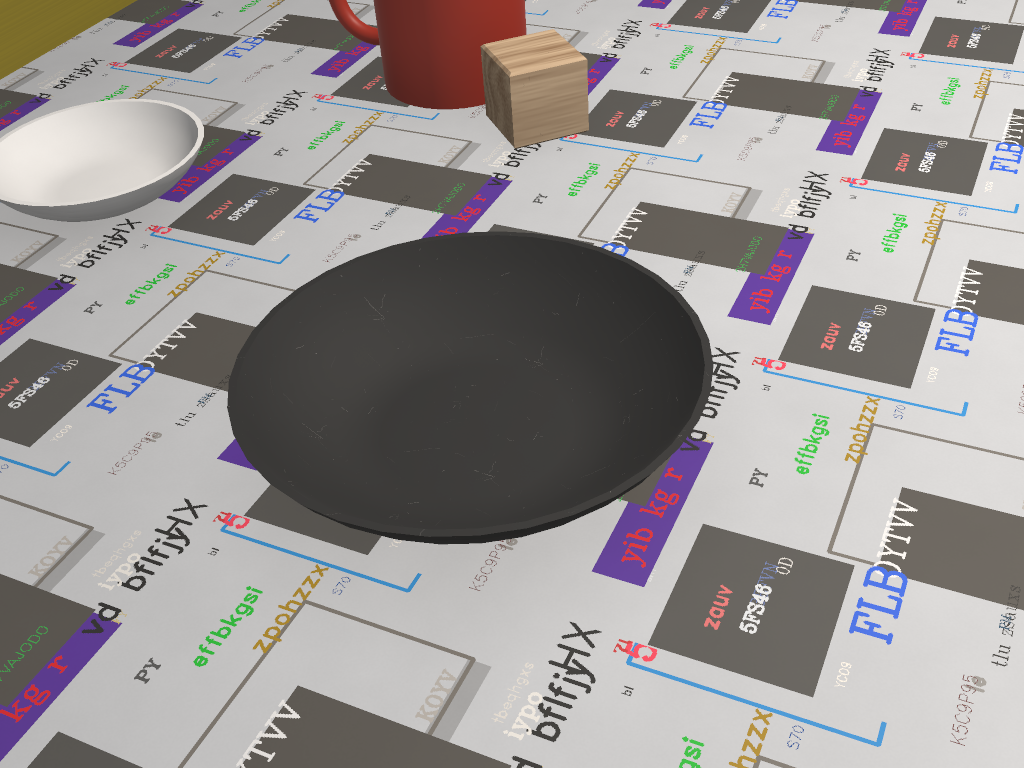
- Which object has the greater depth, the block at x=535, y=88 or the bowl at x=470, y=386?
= block
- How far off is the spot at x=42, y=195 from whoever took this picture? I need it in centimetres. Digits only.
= 60.7
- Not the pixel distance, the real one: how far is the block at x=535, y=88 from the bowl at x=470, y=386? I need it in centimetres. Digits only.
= 20.9
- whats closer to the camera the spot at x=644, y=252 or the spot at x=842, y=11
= spot at x=644, y=252
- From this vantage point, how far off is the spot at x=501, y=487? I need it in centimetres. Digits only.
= 42.0
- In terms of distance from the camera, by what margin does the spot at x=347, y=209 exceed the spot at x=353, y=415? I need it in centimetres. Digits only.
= 13.1
